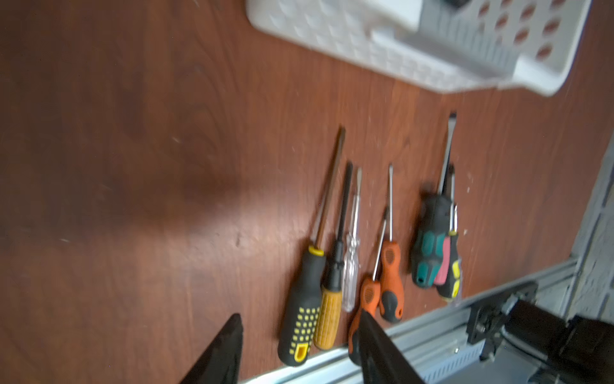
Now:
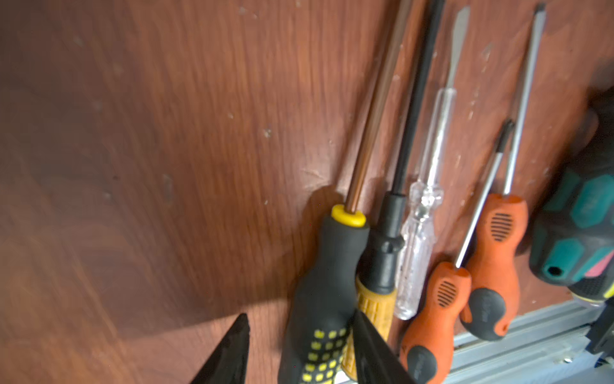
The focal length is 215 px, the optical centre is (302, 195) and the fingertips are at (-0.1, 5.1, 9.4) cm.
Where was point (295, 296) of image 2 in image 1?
[289, 294]
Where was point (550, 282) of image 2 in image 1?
[420, 287]
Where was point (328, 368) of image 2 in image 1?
[306, 334]
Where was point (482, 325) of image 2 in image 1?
[389, 313]
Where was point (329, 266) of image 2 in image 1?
[309, 275]
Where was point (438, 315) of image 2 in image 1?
[366, 307]
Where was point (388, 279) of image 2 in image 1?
[337, 284]
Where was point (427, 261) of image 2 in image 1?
[356, 276]
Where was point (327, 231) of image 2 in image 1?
[306, 258]
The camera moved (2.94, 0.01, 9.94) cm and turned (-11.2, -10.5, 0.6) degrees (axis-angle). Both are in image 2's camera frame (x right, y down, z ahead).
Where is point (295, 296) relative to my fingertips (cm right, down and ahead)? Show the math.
Same point in image 1: (289, 294)
Lens distortion: small, but non-square pixels can throw off triangulation
Estimated depth ≈ 9.8 cm
Right of the camera ≈ -0.3 cm
Down from the camera ≈ 4.3 cm
Offset = (right, down, depth) − fingertips = (-0.3, 4.3, 9.8) − (-0.1, 5.1, 9.4) = (-0.2, -0.8, 0.4) cm
Would closing now pinch that exact spot? maybe
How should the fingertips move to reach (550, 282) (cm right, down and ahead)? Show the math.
Same point in image 1: (420, 287)
Lens distortion: small
With the camera's turn undone = (420, 287) rotated by (11.2, 10.5, -0.6) degrees = (468, 247)
Parallax in x = 468 − 550 = -82 px
Pixels from centre = 468 − 302 = 166 px
Depth = (focal length × move right − pixels from centre × move ahead) / parallax = (215 × 2.94 − 166 × 9.94) / (-82) = (632.1 − 1650.04) / (-82) = -1017.94 / (-82) = 12.4 cm
Right of the camera ≈ 14.3 cm
Down from the camera ≈ 4.7 cm
Offset = (right, down, depth) − fingertips = (14.3, 4.7, 12.4) − (-0.1, 5.1, 9.4) = (14.4, -0.4, 3.0) cm
Would closing now pinch that exact spot? no
